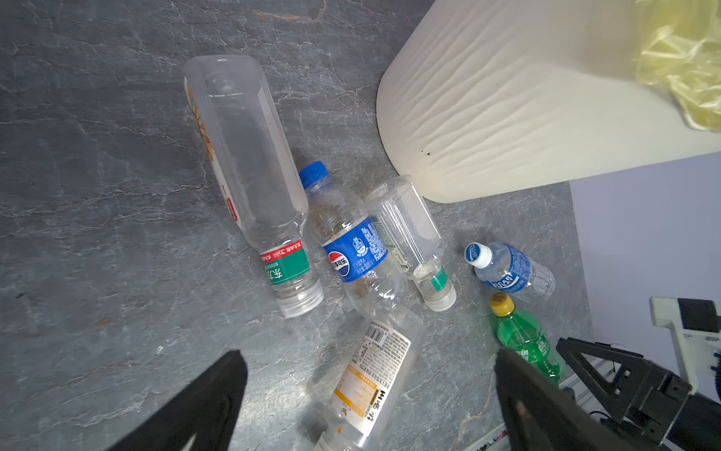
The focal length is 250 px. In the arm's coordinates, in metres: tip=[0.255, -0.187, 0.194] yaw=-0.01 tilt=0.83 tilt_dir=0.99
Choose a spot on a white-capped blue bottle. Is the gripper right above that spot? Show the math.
White-capped blue bottle: at (504, 268)
Going straight down, the gripper lands at: (268, 313)
Error right in the picture ~ 0.296 m
Error up in the picture ~ 0.042 m
Picture right, in the arm's axes = (cos(yaw), sin(yaw)) = (cos(-0.01), sin(-0.01)) = (1.000, -0.010)
Picture up, in the arm's axes = (-sin(yaw), cos(yaw)) = (0.010, 1.000)
Move = error right * picture right + error up * picture up = 0.296 * (1.000, -0.010) + 0.042 * (0.010, 1.000) = (0.296, 0.039) m
Target = tip + move = (0.255, -0.187) + (0.296, 0.039) = (0.551, -0.148) m
Length of the move = sqrt(0.296**2 + 0.039**2) = 0.299 m
Lined up (within 0.02 m)? 0.299 >= 0.02, so no
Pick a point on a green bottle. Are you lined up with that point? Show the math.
Green bottle: at (519, 332)
Going straight down, the gripper lands at: (268, 313)
Error right in the picture ~ 0.338 m
Error up in the picture ~ -0.043 m
Picture right, in the arm's axes = (cos(yaw), sin(yaw)) = (cos(-0.01), sin(-0.01)) = (1.000, -0.010)
Picture up, in the arm's axes = (-sin(yaw), cos(yaw)) = (0.010, 1.000)
Move = error right * picture right + error up * picture up = 0.338 * (1.000, -0.010) + (-0.043) * (0.010, 1.000) = (0.338, -0.046) m
Target = tip + move = (0.255, -0.187) + (0.338, -0.046) = (0.593, -0.233) m
Length of the move = sqrt(0.338**2 + (-0.046)**2) = 0.341 m
Lined up (within 0.02 m)? 0.341 >= 0.02, so no
